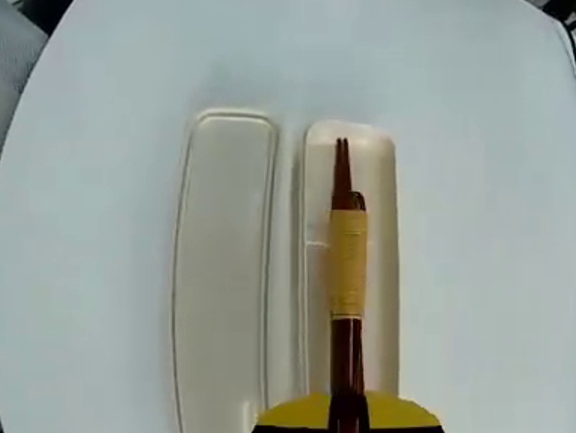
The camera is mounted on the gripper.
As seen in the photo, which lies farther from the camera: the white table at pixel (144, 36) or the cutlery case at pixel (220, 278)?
white table
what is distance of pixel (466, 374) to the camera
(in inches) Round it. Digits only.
7
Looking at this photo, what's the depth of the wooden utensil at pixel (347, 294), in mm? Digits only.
122
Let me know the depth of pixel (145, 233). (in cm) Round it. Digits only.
17
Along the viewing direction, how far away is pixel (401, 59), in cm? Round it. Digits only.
21
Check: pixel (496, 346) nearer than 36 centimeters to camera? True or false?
True
